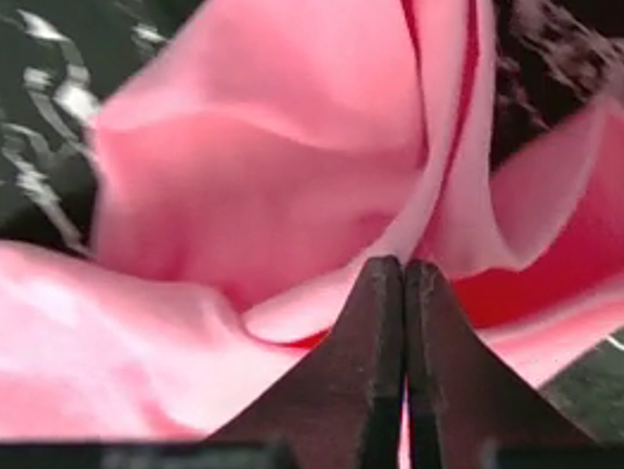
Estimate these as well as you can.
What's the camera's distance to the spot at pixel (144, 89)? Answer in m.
0.294 m.
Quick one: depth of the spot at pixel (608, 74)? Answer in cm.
23.7 cm.
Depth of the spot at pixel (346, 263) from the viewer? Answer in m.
0.287 m.
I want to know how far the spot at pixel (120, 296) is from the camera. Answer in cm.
32.6 cm.
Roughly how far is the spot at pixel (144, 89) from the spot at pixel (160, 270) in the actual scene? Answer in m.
0.066 m.
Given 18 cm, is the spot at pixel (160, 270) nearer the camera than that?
No.
